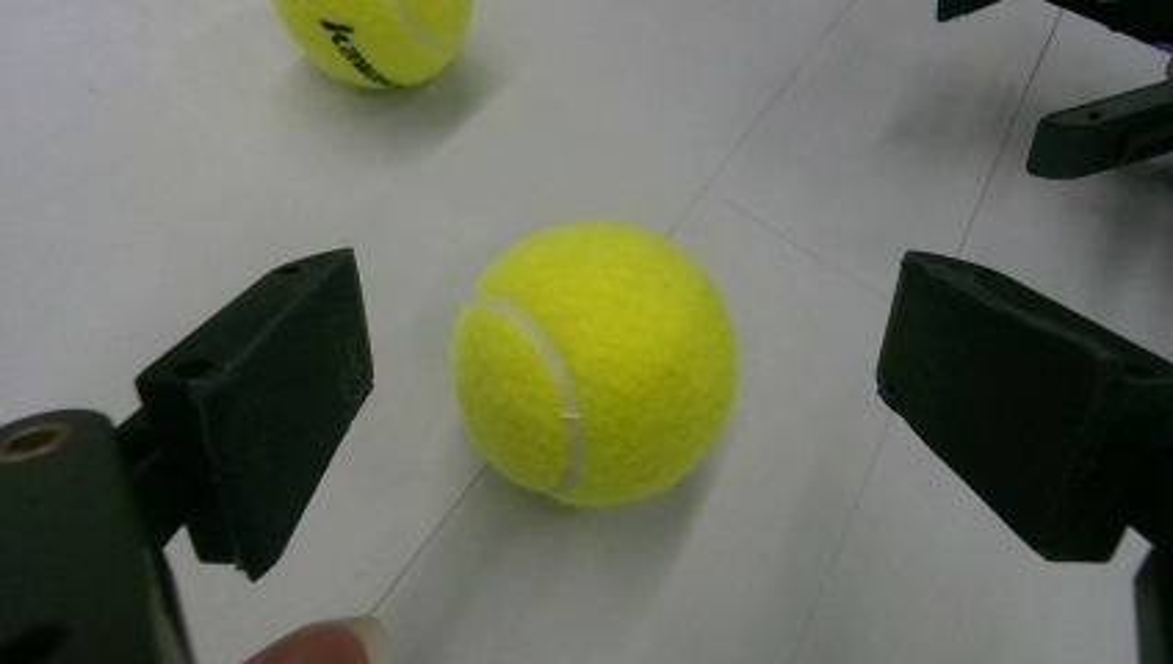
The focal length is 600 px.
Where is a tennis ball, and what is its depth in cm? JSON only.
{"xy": [596, 349], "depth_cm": 11.4}
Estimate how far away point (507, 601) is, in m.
0.15
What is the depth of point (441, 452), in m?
0.16
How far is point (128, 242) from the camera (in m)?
0.18
